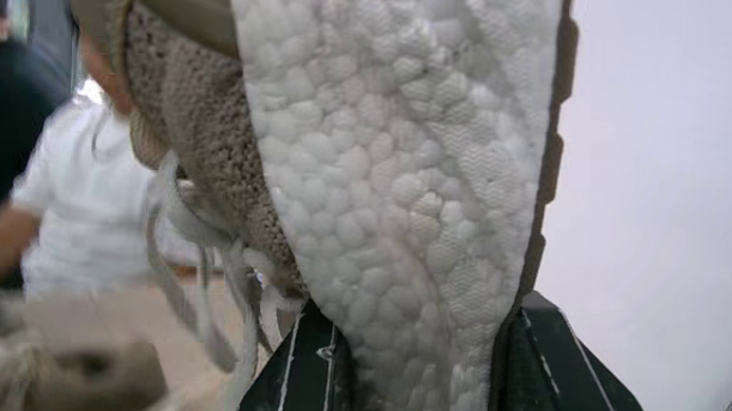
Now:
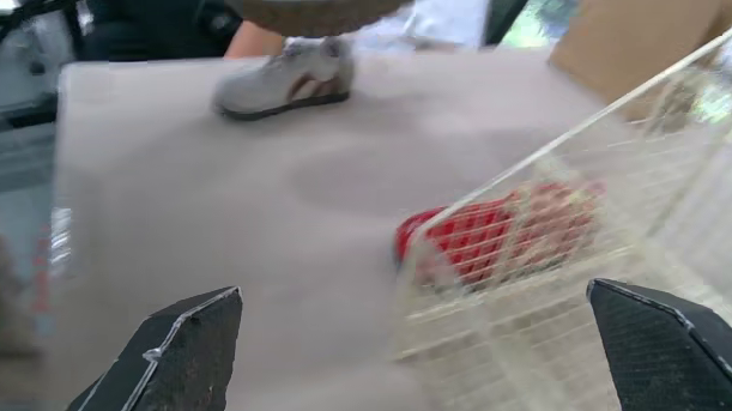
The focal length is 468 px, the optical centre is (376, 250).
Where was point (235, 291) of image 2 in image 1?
on the gripper
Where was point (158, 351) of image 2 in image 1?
on the gripper
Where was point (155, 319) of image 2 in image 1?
on the gripper
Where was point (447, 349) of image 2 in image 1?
out of view
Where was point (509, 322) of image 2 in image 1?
out of view
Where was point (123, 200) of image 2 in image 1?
out of view
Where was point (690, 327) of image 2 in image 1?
on the gripper
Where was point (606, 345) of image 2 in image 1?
on the gripper
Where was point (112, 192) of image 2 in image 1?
out of view
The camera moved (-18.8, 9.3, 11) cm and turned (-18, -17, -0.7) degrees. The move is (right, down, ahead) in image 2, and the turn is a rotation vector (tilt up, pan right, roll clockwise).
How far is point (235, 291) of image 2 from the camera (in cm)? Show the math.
Same point in image 1: it moves with the camera, so can't triangulate
Depth ≈ 10.1 cm
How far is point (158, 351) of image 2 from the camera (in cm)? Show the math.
Same point in image 1: it moves with the camera, so can't triangulate
Depth ≈ 6.8 cm
